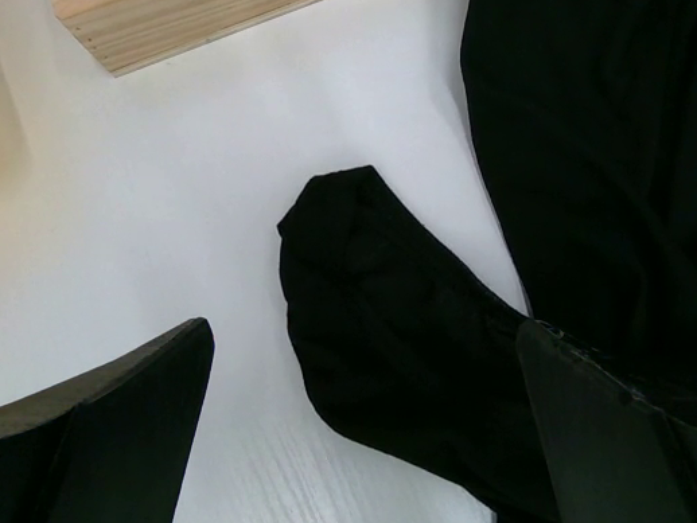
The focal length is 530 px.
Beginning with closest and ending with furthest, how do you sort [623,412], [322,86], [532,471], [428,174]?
1. [623,412]
2. [532,471]
3. [428,174]
4. [322,86]

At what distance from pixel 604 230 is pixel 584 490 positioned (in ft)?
0.55

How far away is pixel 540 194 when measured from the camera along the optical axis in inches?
10.08

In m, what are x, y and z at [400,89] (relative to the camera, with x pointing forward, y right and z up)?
(0.295, 0.029, 0.097)

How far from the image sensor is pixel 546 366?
0.13 metres

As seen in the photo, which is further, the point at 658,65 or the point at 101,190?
the point at 101,190

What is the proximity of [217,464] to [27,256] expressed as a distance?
160 millimetres

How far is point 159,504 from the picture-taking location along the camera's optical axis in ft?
0.37

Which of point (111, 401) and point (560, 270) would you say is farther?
point (560, 270)

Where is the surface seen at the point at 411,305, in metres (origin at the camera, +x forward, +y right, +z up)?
(0.255, 0.031, -0.022)

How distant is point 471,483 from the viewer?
0.734ft

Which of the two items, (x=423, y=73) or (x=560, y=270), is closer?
(x=560, y=270)

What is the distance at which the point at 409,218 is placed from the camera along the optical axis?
0.875ft

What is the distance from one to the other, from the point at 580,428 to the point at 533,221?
16.6cm

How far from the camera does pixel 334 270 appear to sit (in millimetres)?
262

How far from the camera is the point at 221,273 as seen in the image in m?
0.28

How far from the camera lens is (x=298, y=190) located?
28.8cm

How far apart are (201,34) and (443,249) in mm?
192

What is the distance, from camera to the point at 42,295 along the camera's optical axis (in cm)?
29.4

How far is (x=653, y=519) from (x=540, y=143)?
0.21 m

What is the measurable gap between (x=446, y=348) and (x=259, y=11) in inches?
8.74

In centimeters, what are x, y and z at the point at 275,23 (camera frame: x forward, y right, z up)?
(31.7, -4.4, 14.2)

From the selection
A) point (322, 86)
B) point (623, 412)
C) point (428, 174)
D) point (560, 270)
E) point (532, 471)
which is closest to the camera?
point (623, 412)
